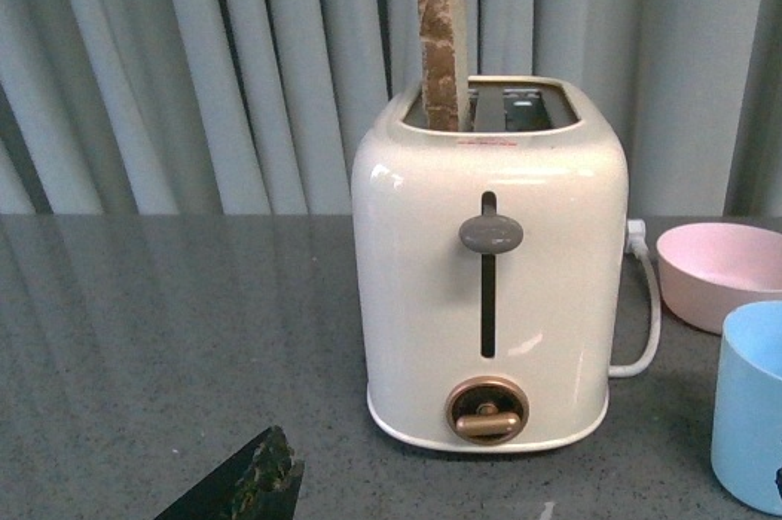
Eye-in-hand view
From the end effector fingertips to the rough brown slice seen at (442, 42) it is 238 mm.
